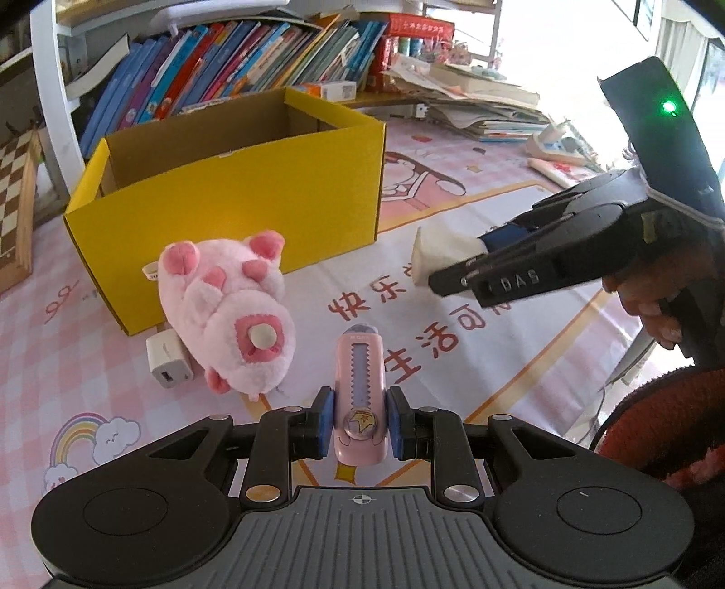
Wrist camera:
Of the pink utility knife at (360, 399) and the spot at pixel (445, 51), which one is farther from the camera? the spot at pixel (445, 51)
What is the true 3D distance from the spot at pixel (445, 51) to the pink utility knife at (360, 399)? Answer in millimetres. 855 millimetres
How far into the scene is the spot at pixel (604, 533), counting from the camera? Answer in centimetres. 3.9 centimetres
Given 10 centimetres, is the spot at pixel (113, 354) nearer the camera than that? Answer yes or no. no
